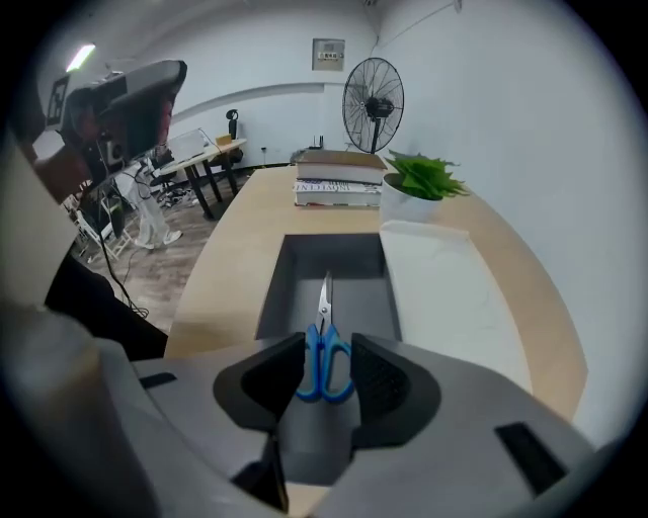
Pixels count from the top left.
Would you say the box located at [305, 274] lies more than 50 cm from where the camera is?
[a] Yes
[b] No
[b]

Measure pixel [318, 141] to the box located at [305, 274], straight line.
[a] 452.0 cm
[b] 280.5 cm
[b]

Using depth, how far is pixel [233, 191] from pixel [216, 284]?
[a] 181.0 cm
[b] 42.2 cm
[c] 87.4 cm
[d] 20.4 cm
[a]

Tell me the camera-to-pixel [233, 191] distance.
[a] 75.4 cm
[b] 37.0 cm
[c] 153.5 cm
[c]

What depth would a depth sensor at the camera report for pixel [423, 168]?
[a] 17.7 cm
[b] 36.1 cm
[a]

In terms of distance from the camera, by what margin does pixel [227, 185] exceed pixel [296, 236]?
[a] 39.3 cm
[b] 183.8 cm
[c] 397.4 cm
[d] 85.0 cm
[b]

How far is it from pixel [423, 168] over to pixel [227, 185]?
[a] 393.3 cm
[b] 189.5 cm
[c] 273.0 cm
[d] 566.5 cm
[c]

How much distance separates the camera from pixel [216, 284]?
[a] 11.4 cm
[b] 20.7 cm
[b]

